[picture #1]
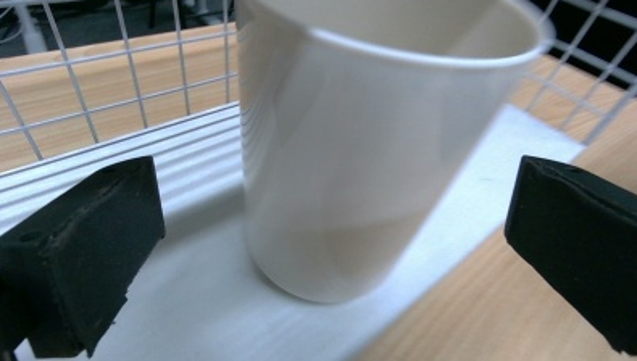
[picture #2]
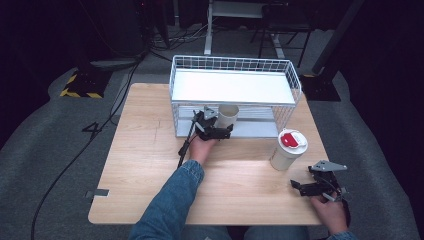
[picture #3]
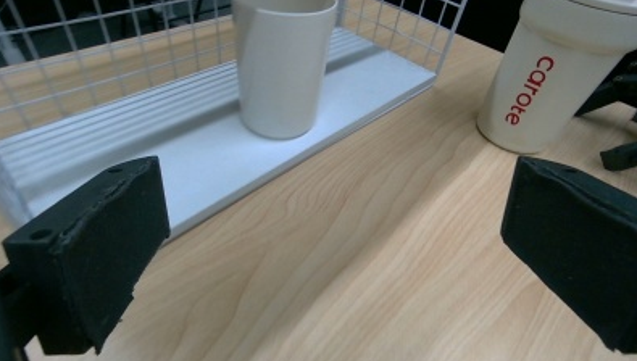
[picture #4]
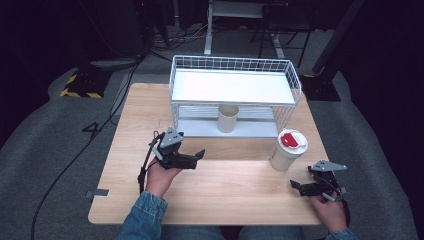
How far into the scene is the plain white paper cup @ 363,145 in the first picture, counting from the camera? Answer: From the look of it, the plain white paper cup @ 363,145 in the first picture is 2.9 inches from the camera.
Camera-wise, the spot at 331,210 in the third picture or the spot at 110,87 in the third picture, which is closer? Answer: Weighing the spot at 331,210 in the third picture against the spot at 110,87 in the third picture for camera distance, the nearer is the spot at 331,210 in the third picture.
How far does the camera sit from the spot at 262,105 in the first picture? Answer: The image puts the spot at 262,105 in the first picture at a depth of 3.2 inches.
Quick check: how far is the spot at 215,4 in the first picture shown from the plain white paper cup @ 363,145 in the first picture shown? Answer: From the spot at 215,4 in the first picture shown to the plain white paper cup @ 363,145 in the first picture shown it is 73.5 inches.
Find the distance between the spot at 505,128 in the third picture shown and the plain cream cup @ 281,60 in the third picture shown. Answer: Between the spot at 505,128 in the third picture shown and the plain cream cup @ 281,60 in the third picture shown, the distance is 8.6 inches.
